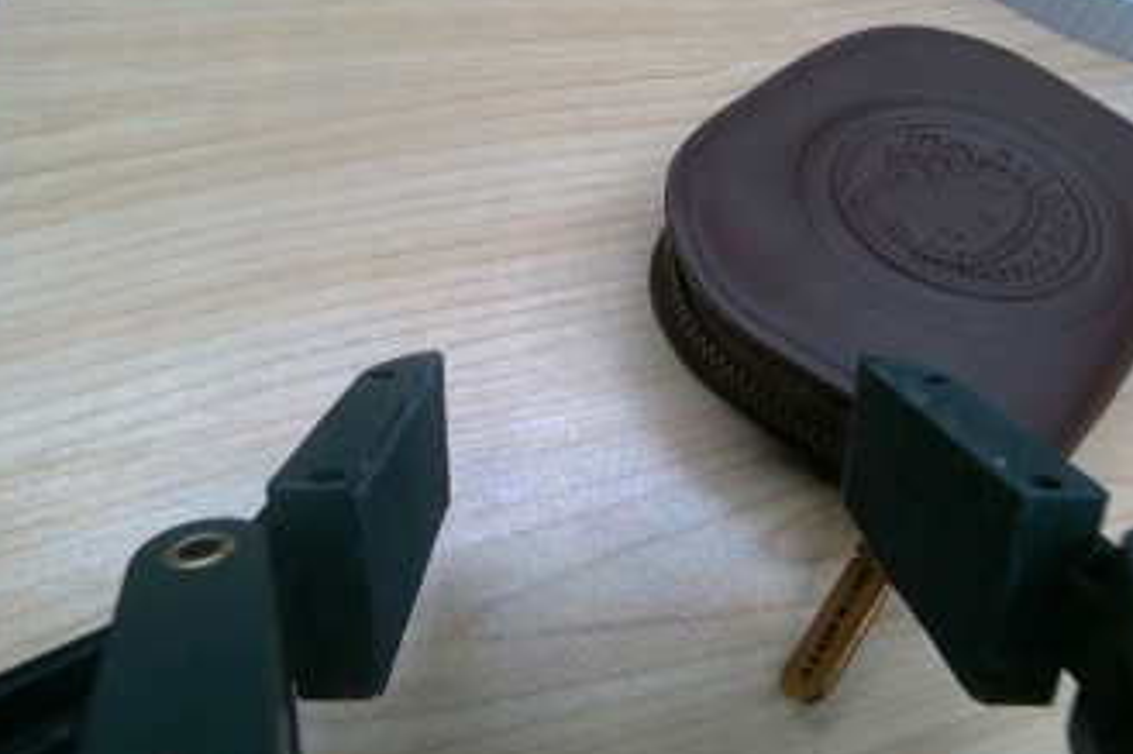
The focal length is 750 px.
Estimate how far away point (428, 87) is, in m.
0.19
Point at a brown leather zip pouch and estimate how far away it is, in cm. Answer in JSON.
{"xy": [931, 218], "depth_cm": 13.7}
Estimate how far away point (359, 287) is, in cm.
15.0
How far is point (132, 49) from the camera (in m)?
0.19
